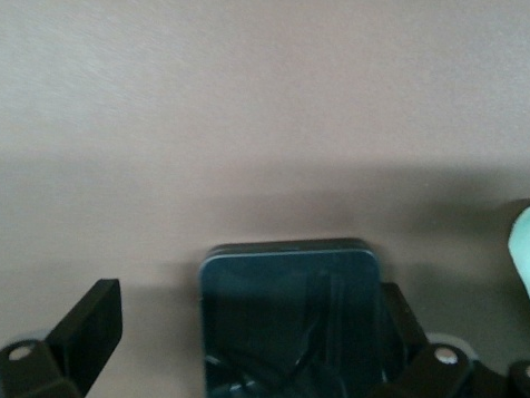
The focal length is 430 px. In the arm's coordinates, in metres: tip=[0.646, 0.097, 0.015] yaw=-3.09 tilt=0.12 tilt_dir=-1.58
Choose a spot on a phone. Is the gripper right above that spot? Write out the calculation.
Phone: at (288, 312)
Going straight down, the gripper lands at: (252, 285)
Offset right in the image ≈ 0.014 m
Offset up in the image ≈ -0.012 m
Image right, in the arm's axes = (cos(yaw), sin(yaw)) = (cos(-3.09), sin(-3.09)) = (-0.999, -0.052)
Image up, in the arm's axes = (-sin(yaw), cos(yaw)) = (0.052, -0.999)
Move = offset right × image right + offset up × image up = 0.014 × (-0.999, -0.052) + (-0.012) × (0.052, -0.999) = (-0.015, 0.011) m
Goal = tip + move = (0.646, 0.097) + (-0.015, 0.011) = (0.631, 0.108) m
Length of the move = √((-0.015)² + 0.011²) = 0.019 m
Lined up (within 0.02 m)? 0.019 < 0.02, so yes
